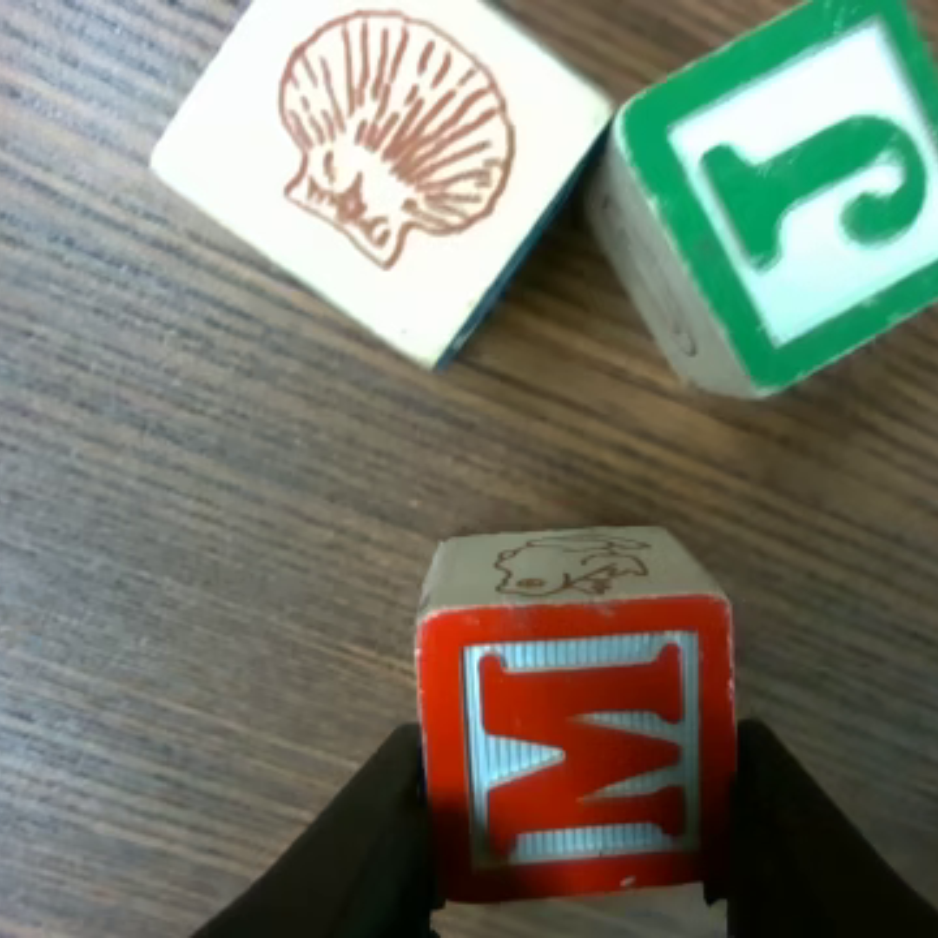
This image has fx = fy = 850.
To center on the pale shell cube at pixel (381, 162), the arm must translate left.
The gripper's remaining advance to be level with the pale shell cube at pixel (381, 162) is 0.008 metres.
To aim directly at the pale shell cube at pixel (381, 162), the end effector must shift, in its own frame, up.
